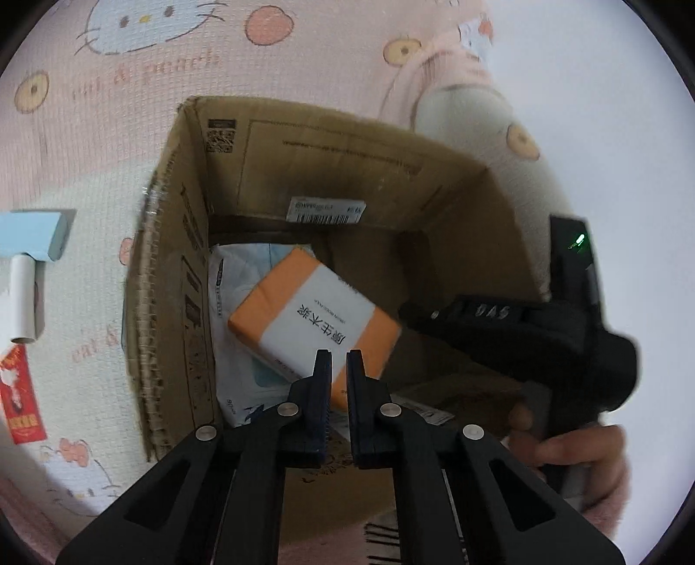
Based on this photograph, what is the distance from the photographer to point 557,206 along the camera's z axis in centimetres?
22.0

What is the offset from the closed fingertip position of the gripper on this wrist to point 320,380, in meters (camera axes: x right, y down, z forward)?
(-0.009, 0.000, -0.034)

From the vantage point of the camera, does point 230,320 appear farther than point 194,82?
No

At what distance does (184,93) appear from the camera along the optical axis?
0.233 m

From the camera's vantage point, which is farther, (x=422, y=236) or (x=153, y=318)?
(x=422, y=236)

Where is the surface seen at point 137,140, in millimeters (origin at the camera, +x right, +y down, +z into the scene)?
(-284, -205, 241)

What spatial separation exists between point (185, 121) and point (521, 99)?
0.398m

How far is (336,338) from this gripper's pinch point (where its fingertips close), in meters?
0.051

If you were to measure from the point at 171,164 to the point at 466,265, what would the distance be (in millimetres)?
289

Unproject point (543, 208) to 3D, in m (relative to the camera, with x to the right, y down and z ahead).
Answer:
(0.218, -0.088, 0.223)

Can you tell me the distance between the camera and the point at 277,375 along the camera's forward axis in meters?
0.199

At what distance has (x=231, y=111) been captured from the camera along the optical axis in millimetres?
132

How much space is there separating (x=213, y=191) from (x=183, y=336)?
137 millimetres

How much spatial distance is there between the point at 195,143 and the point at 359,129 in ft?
0.386

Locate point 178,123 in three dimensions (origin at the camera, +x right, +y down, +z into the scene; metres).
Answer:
(-0.095, -0.096, 0.110)

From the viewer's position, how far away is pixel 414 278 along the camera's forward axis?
347mm

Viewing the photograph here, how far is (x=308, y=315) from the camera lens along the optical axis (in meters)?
0.179

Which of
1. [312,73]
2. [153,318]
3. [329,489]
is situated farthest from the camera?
[312,73]

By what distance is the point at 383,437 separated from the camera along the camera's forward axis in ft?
0.232

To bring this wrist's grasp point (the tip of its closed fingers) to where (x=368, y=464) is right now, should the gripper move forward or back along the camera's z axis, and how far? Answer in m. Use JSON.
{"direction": "back", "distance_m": 0.064}

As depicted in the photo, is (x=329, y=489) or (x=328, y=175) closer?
(x=329, y=489)

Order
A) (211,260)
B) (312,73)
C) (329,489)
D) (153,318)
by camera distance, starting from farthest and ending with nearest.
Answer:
(312,73) → (211,260) → (329,489) → (153,318)

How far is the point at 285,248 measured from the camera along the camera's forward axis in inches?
9.54

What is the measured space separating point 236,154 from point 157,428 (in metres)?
0.181

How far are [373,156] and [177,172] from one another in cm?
15.0

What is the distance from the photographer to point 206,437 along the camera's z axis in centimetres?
6.2

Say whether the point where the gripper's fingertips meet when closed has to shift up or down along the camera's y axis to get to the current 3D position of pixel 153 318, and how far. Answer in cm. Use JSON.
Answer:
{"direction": "up", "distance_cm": 2.3}
